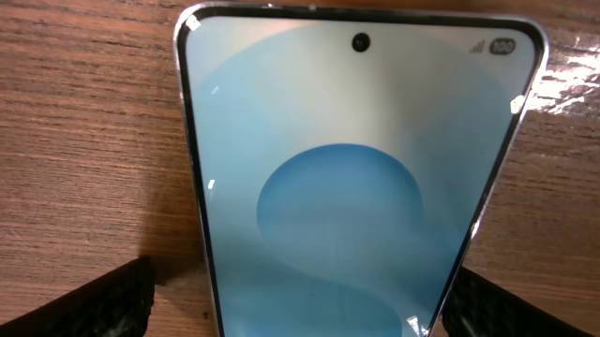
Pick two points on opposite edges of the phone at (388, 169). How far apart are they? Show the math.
Real span ≈ 7.3 cm
Edges: (193, 169), (498, 169)
Span in the image = 498 - 193 = 305 px
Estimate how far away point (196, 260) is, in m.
0.093
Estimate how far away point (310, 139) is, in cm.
6.7
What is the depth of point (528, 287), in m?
0.099
